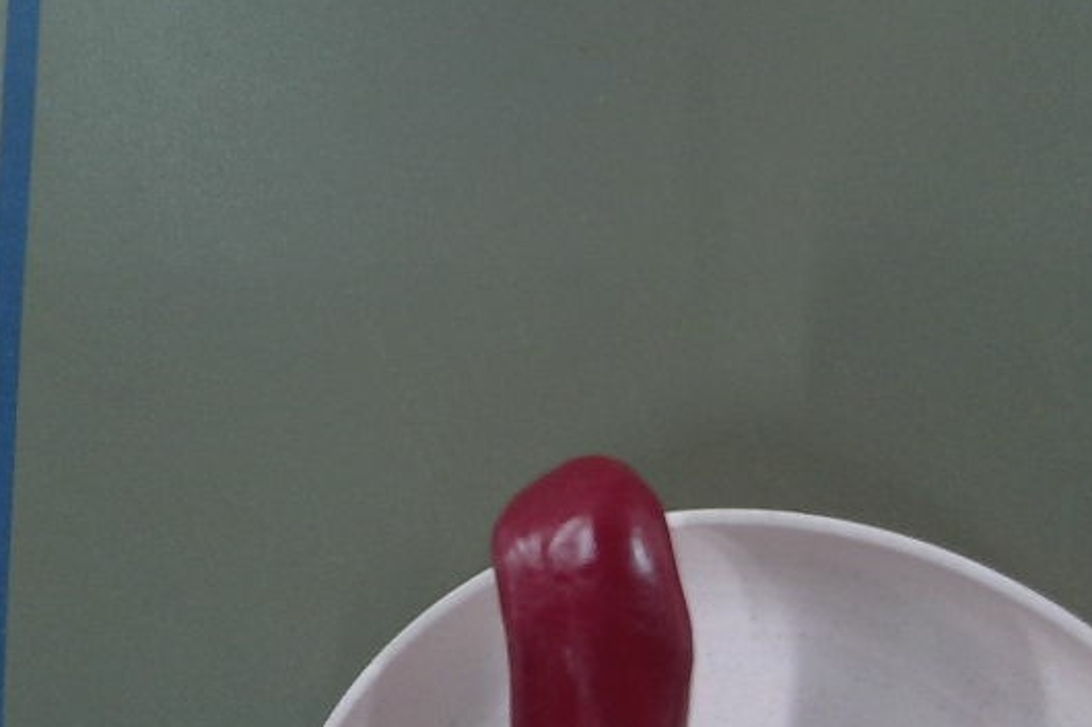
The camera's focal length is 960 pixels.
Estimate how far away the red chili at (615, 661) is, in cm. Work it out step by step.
Physical span ≈ 2.7 cm
Edge pixels: (510, 664), (691, 660)
Span in pixels = √((691 - 510)² + (664 - 660)²) = 181 px
Depth = focal length × physical span / span in pixels = 960 × 2.7 / 181 = 14.3 cm
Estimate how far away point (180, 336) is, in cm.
24.8
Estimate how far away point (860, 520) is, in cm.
20.8
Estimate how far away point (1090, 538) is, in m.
0.198
